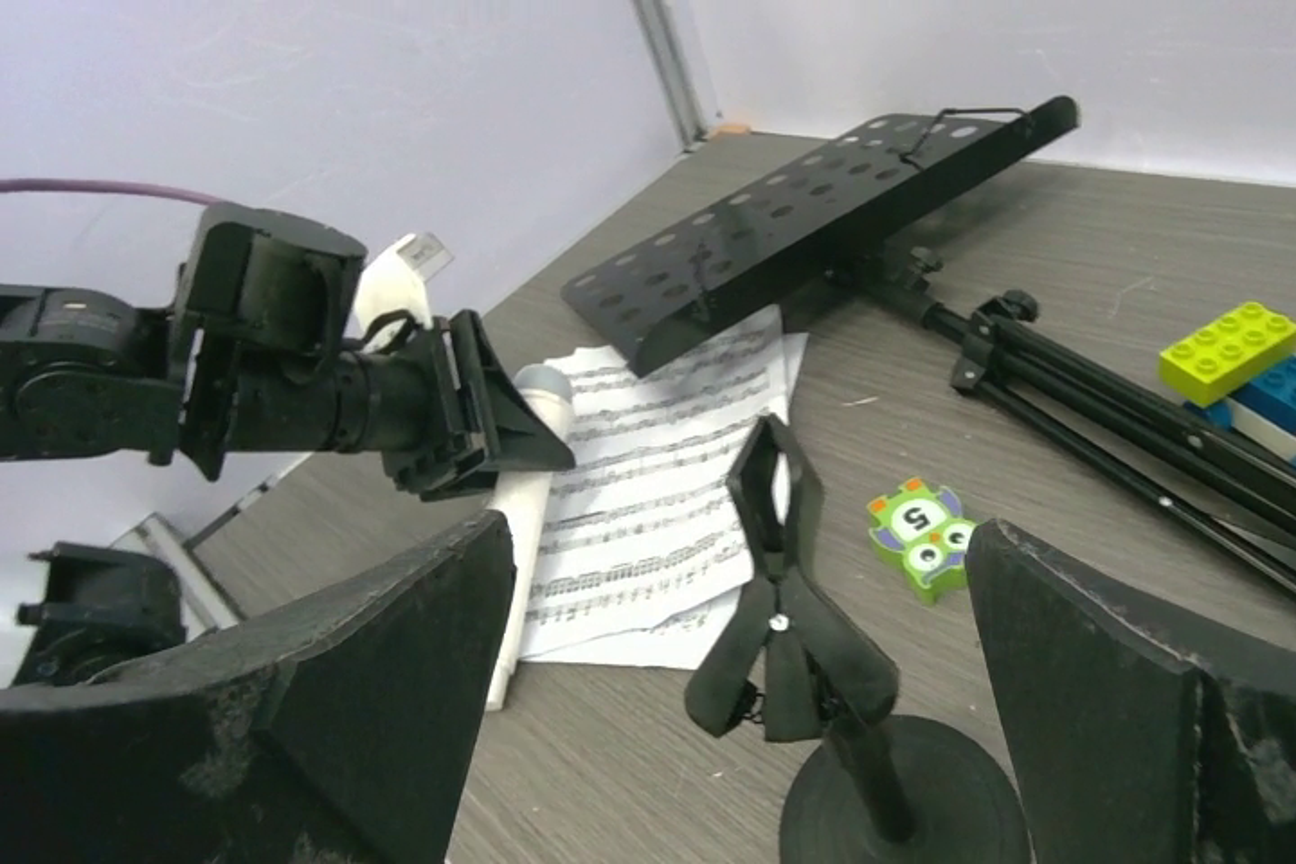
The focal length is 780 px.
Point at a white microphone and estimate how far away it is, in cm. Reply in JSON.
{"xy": [522, 490], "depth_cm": 50.2}
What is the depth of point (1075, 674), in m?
0.100
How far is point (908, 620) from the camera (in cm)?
42.2
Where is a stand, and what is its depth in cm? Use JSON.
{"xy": [904, 796], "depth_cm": 31.5}
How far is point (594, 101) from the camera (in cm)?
89.2
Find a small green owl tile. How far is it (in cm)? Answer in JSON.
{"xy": [918, 526], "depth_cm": 44.0}
